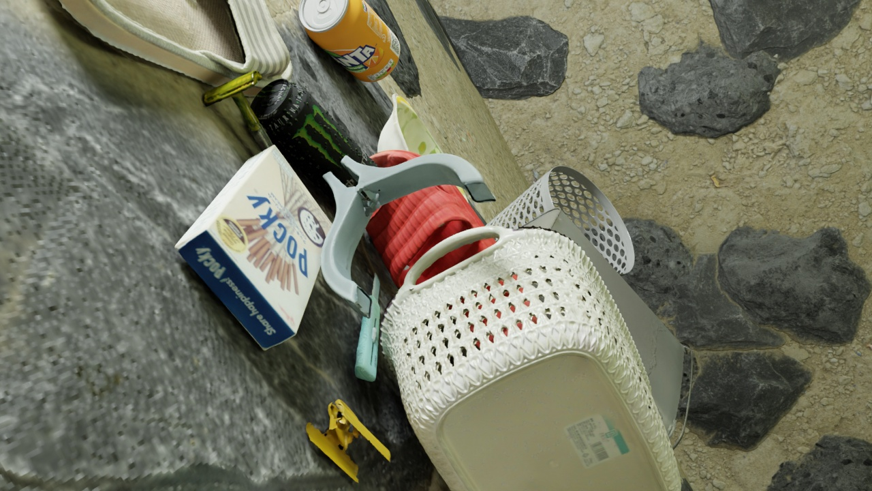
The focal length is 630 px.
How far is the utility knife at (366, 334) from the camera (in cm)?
51.5
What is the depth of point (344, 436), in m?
0.368
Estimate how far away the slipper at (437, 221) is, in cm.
57.6
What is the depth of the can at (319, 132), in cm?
54.2
